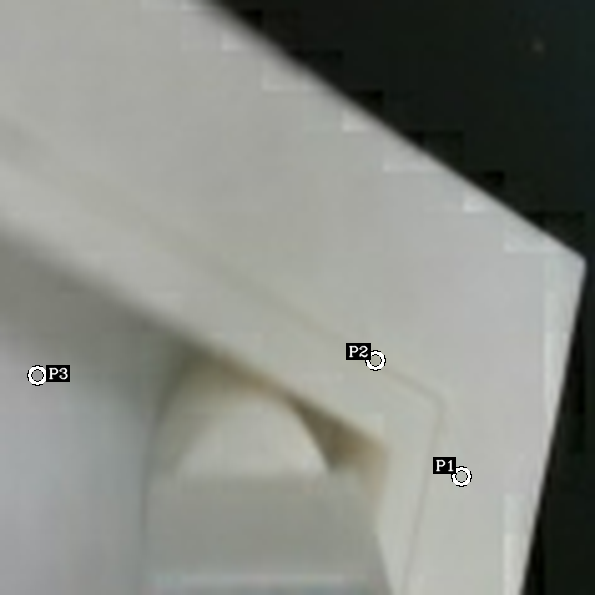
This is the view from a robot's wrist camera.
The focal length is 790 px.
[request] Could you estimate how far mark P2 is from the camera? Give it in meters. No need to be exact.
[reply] ~0.13 meters
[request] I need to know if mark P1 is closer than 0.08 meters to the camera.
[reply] No
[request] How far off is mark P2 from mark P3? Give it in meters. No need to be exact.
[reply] ~0.06 meters
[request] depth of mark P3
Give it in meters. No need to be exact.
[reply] ~0.14 meters
